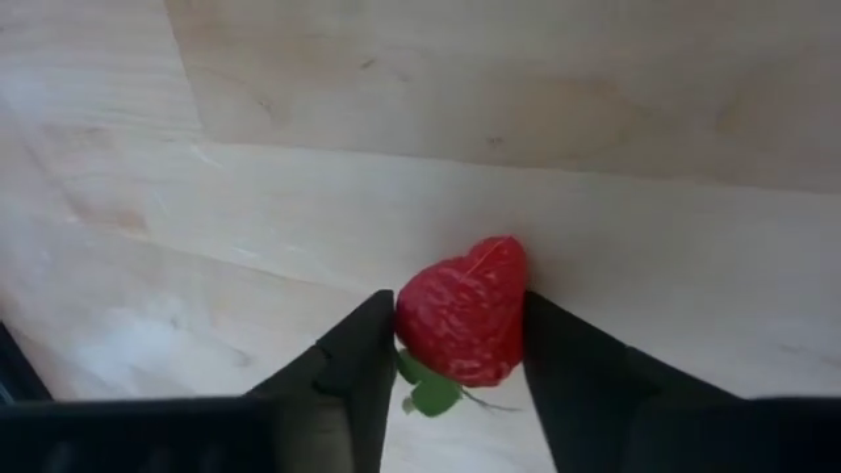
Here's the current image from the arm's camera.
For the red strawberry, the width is 2.8cm.
